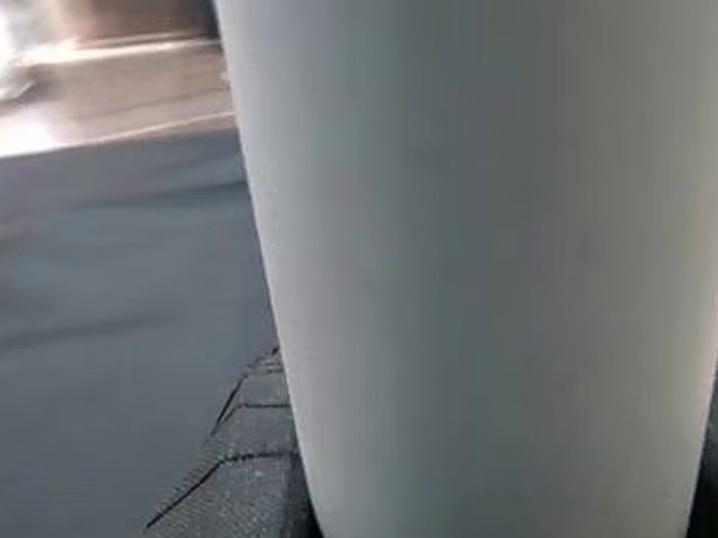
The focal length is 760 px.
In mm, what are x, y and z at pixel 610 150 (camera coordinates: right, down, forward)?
(16, -8, 49)

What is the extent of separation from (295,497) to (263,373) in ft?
0.060

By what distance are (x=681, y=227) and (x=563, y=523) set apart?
2.3cm

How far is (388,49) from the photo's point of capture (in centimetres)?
4.7

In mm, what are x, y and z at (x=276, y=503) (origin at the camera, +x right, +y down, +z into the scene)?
(-7, 20, 63)

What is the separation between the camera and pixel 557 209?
49mm

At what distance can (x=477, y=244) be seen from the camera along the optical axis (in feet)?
0.162

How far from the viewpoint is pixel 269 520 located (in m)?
0.062

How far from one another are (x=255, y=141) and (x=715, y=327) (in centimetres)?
3.6

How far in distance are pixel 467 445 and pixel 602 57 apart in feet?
0.088

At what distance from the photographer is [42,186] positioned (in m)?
0.827

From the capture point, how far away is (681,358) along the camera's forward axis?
0.052 metres

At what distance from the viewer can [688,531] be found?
65mm

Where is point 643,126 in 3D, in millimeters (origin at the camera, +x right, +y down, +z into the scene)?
(18, -9, 48)

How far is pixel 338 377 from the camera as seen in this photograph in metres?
0.054

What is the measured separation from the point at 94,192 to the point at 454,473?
80.4cm

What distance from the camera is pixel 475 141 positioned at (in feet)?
0.158
